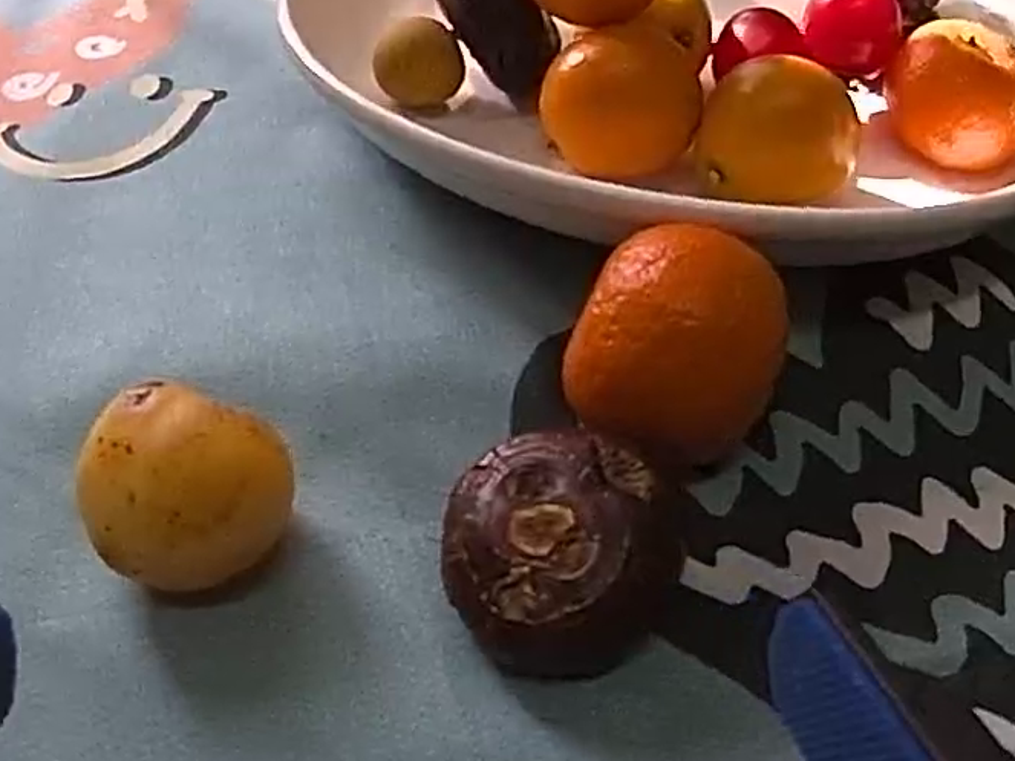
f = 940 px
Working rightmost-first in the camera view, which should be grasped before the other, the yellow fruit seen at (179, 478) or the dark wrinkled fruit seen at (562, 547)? The dark wrinkled fruit
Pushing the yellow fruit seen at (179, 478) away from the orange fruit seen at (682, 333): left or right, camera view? Left
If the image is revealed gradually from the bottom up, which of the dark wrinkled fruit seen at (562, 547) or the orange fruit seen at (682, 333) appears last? The orange fruit
